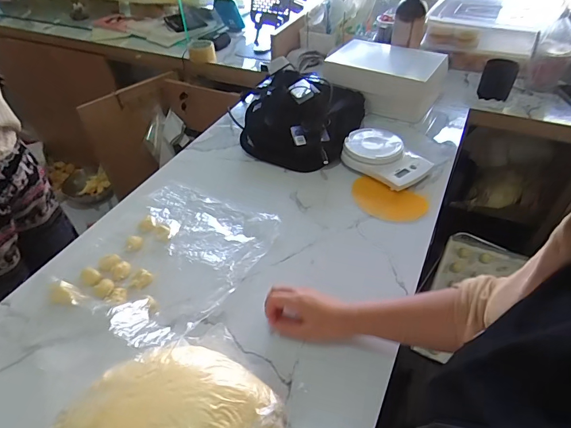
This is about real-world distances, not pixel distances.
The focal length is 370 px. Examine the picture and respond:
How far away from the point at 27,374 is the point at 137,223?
293mm

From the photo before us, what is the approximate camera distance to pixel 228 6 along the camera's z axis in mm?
1440

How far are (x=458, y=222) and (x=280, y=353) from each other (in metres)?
1.019

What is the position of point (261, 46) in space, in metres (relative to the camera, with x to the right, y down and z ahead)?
(-0.089, -0.611, 1.348)

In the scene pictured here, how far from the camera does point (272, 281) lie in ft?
2.024

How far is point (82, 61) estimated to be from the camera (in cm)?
147.4

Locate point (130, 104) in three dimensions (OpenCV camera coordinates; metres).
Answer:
(-0.562, -0.396, 1.336)

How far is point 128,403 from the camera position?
1.371 ft

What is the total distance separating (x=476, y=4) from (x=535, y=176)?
62.6 centimetres

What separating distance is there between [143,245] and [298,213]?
0.959ft

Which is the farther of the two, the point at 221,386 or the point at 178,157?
the point at 178,157

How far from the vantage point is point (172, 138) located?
1412mm

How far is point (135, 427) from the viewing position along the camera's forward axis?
395 mm

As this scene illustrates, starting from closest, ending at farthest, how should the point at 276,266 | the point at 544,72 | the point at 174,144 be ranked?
the point at 276,266 → the point at 544,72 → the point at 174,144

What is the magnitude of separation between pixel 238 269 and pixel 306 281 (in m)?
0.116

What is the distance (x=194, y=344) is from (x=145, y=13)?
1616 millimetres

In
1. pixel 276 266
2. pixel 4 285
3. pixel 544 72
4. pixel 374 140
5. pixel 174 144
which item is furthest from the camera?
pixel 174 144

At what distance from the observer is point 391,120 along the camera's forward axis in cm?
95.1

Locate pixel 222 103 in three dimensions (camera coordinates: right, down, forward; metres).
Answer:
(-0.220, -0.387, 1.292)

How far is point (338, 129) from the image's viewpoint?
0.855 m

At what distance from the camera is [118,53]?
4.822 ft

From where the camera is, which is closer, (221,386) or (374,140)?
(221,386)
